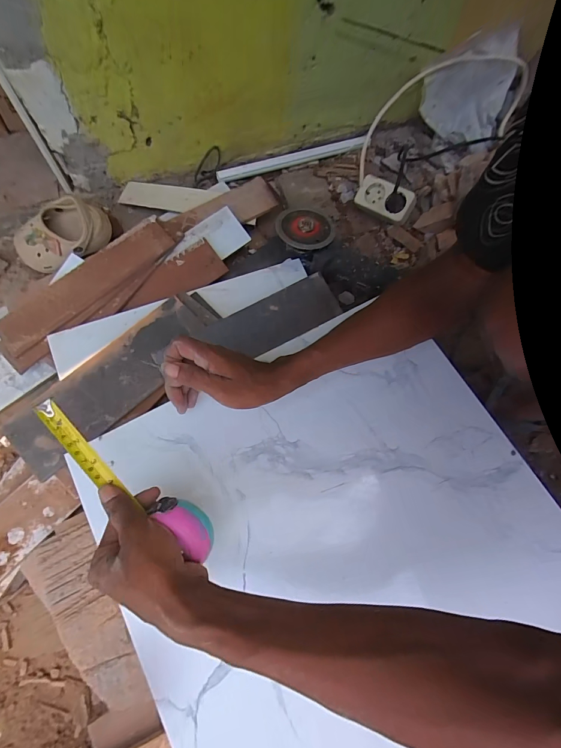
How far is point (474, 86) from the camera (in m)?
0.628
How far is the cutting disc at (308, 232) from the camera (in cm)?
57.2
